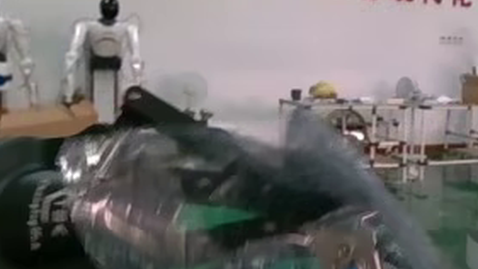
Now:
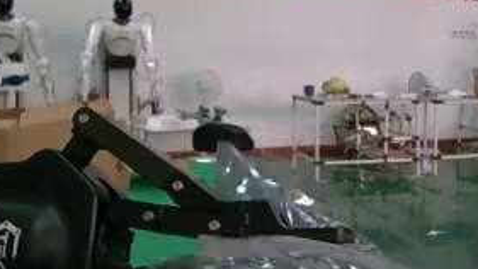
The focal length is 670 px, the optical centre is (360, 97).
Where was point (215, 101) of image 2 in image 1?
[201, 104]
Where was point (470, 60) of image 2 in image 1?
[457, 66]
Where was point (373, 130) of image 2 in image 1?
[360, 135]
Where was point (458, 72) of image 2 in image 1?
[445, 78]
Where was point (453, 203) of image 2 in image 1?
[439, 209]
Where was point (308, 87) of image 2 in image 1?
[295, 91]
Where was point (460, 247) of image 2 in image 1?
[446, 254]
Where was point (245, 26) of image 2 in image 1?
[233, 28]
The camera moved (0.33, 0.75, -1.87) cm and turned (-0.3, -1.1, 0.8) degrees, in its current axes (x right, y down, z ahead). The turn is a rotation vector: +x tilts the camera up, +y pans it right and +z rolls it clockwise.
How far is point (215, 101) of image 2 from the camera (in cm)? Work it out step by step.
In image 1: (201, 104)
Lens distortion: small
Without the rotation = (201, 104) rotated by (0.3, 1.1, -0.8) degrees = (215, 103)
Shift in y = 103 - 101 = 2 px, too small to triangulate
Depth by eye ~ 683.5 cm
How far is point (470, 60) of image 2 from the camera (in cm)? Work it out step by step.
In image 1: (457, 66)
Lens distortion: small
Without the rotation = (457, 66) rotated by (0.3, 1.1, -0.8) degrees = (470, 61)
Shift in y = 61 - 60 = 1 px, too small to triangulate
Depth by eye ~ 809.7 cm
